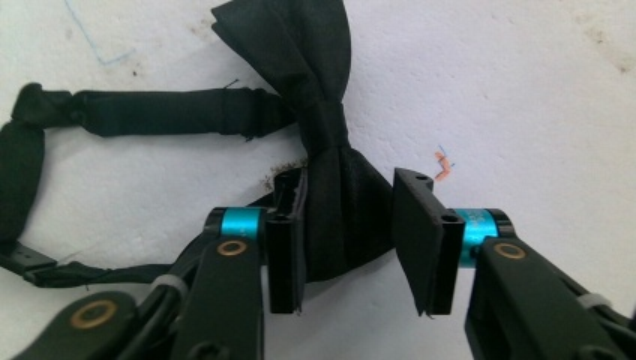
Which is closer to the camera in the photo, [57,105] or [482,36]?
[57,105]

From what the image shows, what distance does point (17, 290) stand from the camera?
109 mm

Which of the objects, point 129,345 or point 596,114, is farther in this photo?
point 596,114

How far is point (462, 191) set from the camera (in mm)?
123

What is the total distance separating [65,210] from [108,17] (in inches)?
3.16

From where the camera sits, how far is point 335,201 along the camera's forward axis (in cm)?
9.0

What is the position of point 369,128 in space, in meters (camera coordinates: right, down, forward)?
(0.020, -0.020, 0.127)

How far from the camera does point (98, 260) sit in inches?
4.43

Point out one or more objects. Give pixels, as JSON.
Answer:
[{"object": "bow tie", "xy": [318, 143]}]

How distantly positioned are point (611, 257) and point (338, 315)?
104 mm

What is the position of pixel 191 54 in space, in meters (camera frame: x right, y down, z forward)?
(-0.051, -0.051, 0.131)

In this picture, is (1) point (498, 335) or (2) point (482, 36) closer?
(1) point (498, 335)

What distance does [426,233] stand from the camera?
73 millimetres

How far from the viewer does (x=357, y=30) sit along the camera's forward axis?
13.6 cm

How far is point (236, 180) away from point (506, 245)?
88 millimetres

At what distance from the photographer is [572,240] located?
121 mm

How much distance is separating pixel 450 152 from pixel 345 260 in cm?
6.4

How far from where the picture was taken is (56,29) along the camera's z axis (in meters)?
0.13
